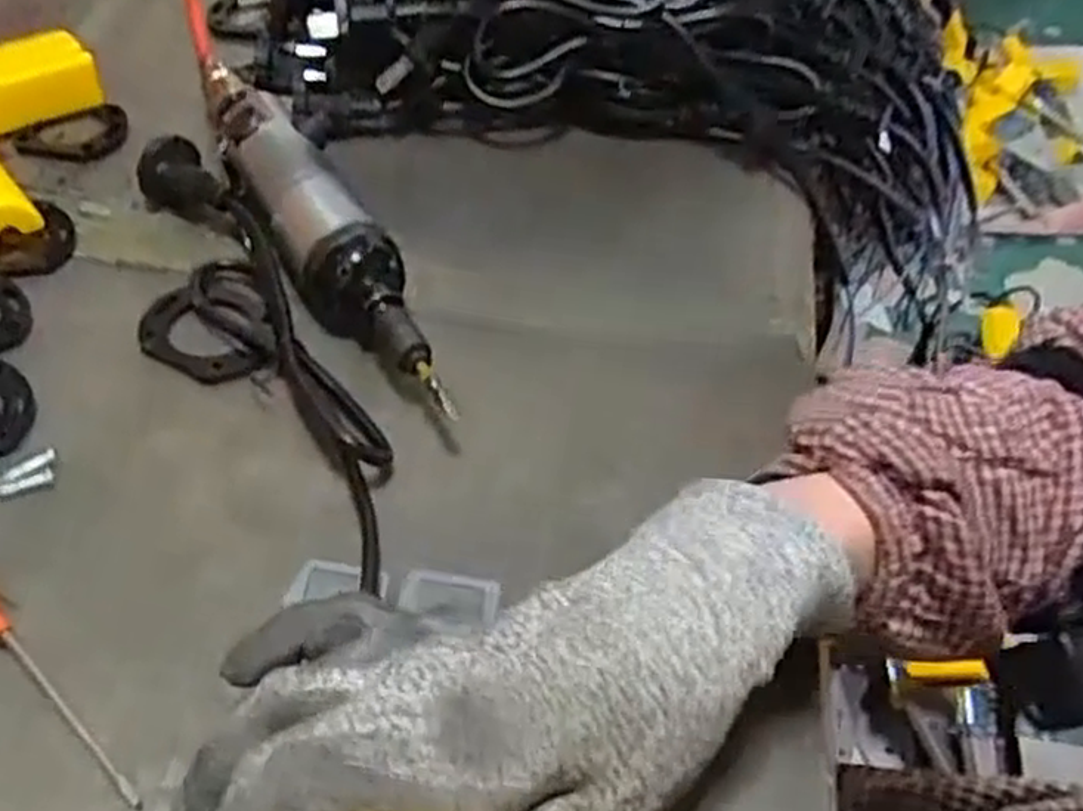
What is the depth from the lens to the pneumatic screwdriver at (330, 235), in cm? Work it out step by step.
Opposite edges: (241, 80), (446, 449)
Physical span across the view ~ 18.9 cm
Apparent span = sqrt((446 - 241)**2 + (449 - 80)**2) = 422 px
Focal length ~ 1050 px
Depth = focal length * physical span / apparent span = 1050 * 18.9 / 422 = 47.0 cm
